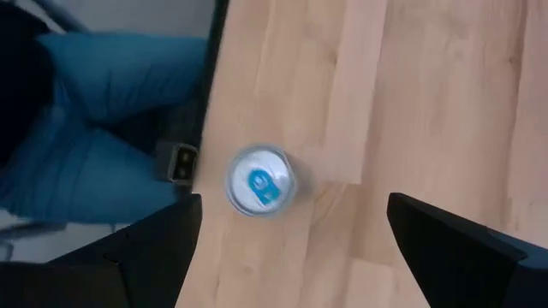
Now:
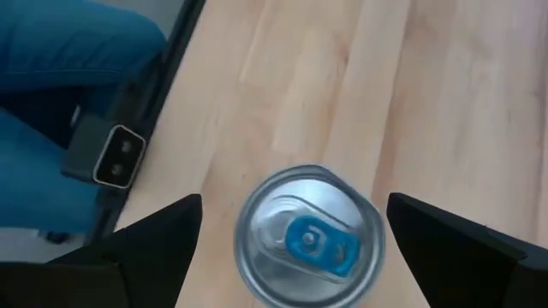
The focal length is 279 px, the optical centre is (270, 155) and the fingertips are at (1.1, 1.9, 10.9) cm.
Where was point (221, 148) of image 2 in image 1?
[248, 146]
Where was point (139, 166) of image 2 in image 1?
[195, 166]
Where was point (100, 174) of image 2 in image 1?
[173, 177]
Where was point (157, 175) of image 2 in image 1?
[208, 170]
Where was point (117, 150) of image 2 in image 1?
[181, 160]
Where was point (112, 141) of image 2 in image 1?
[178, 156]
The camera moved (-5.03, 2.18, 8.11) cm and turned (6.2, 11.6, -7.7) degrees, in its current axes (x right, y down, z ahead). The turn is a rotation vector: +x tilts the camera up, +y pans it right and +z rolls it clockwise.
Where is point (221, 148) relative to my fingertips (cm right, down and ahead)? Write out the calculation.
Match in image 1: (248, 146)
Lens distortion: small
With the camera's turn undone = (248, 146) rotated by (-6.2, -11.6, 7.7) degrees = (189, 170)
Shift in x = 189 - 221 = -32 px
Pixels from centre = 189 - 270 = -81 px
Depth = (focal length * move right - pixels from centre * move ahead) / shift = (279 * (-5.03) - (-81) * 8.11) / (-32) = (-1403.37 - (-656.91)) / (-32) = -746.46 / (-32) = 23.3 cm
Right of the camera = (x - centre x) * depth / focal length = (221 - 270) * 23.3 / 279 = -4.1 cm
Down from the camera = (y - centre y) * depth / focal length = (148 - 155) * 23.3 / 279 = -0.6 cm
Offset = (right, down, depth) - fingertips = (-4.1, -0.6, 23.3) - (1.1, 1.9, 10.9) = (-5.2, -2.5, 12.4) cm
Between the fingers? no
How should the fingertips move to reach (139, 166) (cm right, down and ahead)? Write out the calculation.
Match in image 1: (195, 166)
Lens distortion: small
With the camera's turn undone = (195, 166) rotated by (-6.2, -11.6, 7.7) degrees = (126, 183)
Shift in y = 183 - 166 = 17 px
Pixels from centre = 183 - 155 = 28 px
Depth = (focal length * move down - pixels from centre * move ahead) / shift = (279 * 2.18 - 28 * 8.11) / 17 = (608.22 - 227.08) / 17 = 381.14 / 17 = 22.4 cm
Right of the camera = (x - centre x) * depth / focal length = (139 - 270) * 22.4 / 279 = -10.5 cm
Down from the camera = (y - centre y) * depth / focal length = (166 - 155) * 22.4 / 279 = 0.9 cm
Offset = (right, down, depth) - fingertips = (-10.5, 0.9, 22.4) - (1.1, 1.9, 10.9) = (-11.6, -1.0, 11.5) cm
Between the fingers? no
